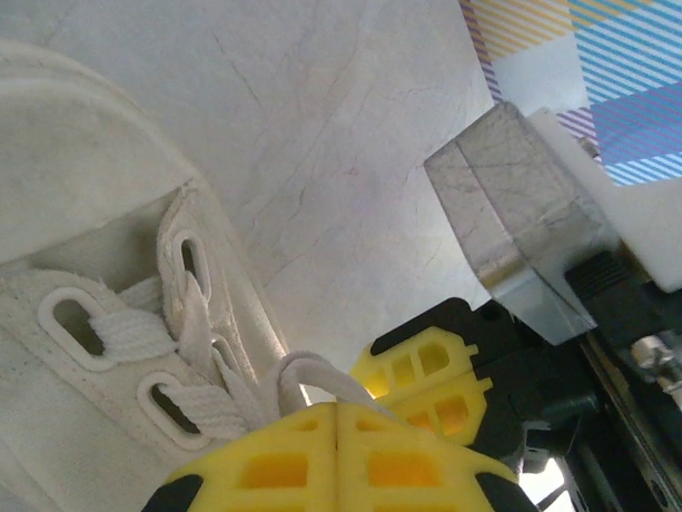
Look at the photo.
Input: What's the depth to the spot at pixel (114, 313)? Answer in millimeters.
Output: Roughly 109 millimeters from the viewpoint.
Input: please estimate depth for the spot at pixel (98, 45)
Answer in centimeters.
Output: Roughly 15.8 centimeters.
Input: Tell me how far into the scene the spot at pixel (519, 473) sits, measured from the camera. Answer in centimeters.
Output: 11.8 centimeters from the camera.
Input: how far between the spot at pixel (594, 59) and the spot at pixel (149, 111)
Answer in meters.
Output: Close to 0.483 meters.
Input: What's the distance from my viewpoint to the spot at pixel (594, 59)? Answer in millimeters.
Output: It's roughly 470 millimeters from the lens.
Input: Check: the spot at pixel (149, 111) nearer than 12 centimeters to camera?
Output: no
